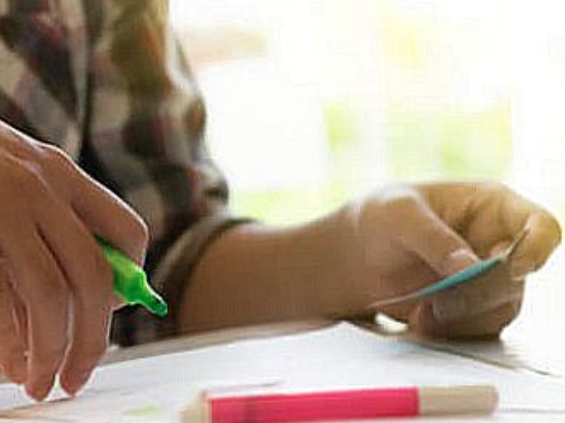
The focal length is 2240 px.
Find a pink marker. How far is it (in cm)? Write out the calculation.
Location: (338, 406)
Endpoints: (181, 413), (495, 396)
Apparent size = √((495 − 181)² + (413 − 396)²) = 314 px
Actual size ≈ 12.3 cm
Depth = focal length × actual size ÷ apparent size = 2240 × 12.3 ÷ 314 = 87.7 cm
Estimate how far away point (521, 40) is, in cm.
163.6
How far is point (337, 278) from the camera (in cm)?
117.5
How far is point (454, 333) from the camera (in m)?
1.100
